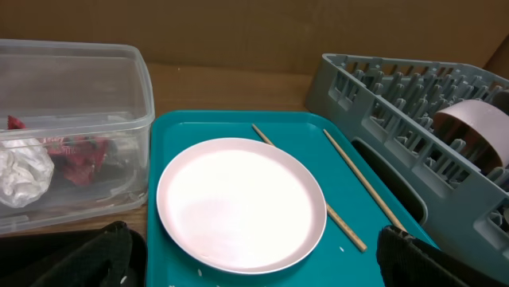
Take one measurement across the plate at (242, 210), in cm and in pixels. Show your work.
Real span ≈ 17.9 cm
Edge pixels: (161, 177), (321, 235)
Span in pixels = √((321 − 161)² + (235 − 177)²) = 170 px
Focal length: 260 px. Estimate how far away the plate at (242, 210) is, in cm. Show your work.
Depth = focal length × real span ÷ span in pixels = 260 × 17.9 ÷ 170 = 27.4 cm
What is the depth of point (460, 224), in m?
0.279
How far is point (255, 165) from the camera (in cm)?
34.4
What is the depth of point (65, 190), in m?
0.241
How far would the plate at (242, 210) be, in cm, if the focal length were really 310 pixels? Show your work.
Depth = focal length × real span ÷ span in pixels = 310 × 17.9 ÷ 170 = 32.6 cm
